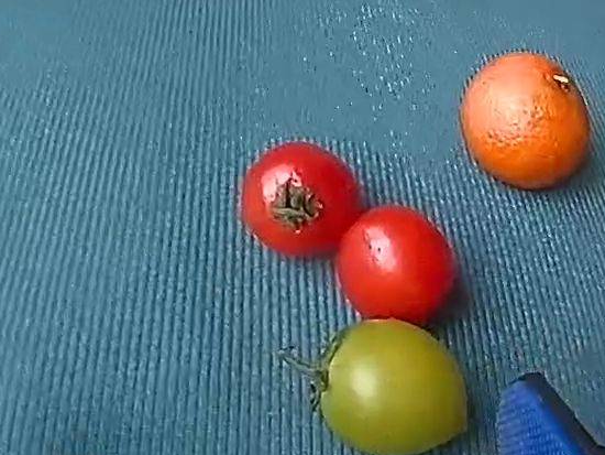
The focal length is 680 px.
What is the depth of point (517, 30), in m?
0.240
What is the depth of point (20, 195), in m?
0.175
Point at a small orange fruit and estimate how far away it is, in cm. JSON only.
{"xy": [525, 120], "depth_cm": 17.0}
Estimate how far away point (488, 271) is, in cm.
16.9
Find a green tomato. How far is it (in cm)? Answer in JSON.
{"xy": [391, 383], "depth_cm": 12.3}
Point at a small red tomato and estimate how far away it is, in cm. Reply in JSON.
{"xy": [396, 263], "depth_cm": 14.4}
